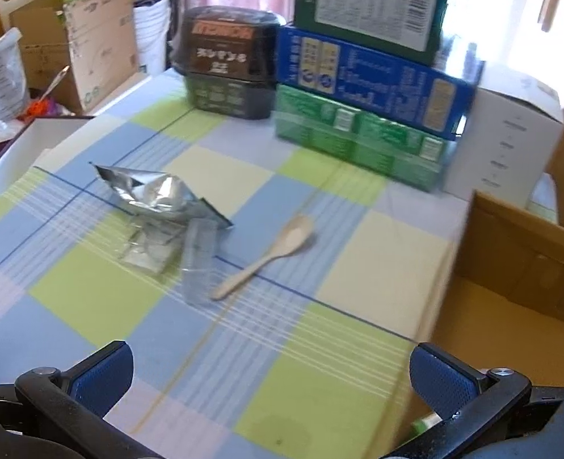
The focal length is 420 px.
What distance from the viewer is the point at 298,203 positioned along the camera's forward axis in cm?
57.9

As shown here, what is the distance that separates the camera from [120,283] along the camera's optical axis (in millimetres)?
469

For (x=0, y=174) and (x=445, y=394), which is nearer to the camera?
(x=445, y=394)

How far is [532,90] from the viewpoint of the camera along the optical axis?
500 mm

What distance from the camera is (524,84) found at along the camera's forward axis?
1.687ft

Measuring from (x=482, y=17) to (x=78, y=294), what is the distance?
1.86 meters

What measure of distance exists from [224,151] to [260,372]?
1.179 ft

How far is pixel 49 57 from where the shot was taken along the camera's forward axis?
1.11m

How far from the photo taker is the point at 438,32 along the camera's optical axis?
463mm

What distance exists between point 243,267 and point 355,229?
15.7 cm

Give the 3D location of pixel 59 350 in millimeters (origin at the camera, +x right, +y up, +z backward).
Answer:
(-236, -127, -399)

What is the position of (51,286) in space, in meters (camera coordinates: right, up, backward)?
(-0.274, -0.066, -0.456)

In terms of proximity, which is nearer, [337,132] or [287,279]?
[287,279]

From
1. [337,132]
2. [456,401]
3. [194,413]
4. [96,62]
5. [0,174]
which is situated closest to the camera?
[456,401]

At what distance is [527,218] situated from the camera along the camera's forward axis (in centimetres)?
40.4

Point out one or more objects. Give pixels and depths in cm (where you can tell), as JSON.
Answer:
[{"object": "small blue-and-white box", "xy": [200, 260], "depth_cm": 44.6}, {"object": "pale plastic spoon", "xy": [266, 257], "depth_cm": 50.5}, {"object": "white tray", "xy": [28, 158]}, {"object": "dark noodle tub", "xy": [227, 61], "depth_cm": 63.0}, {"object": "crumpled silver foil bag", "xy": [153, 193], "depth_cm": 49.7}, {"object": "cardboard box", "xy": [551, 300], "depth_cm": 44.4}]

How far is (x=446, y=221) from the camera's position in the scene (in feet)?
1.89

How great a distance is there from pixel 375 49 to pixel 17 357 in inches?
22.42
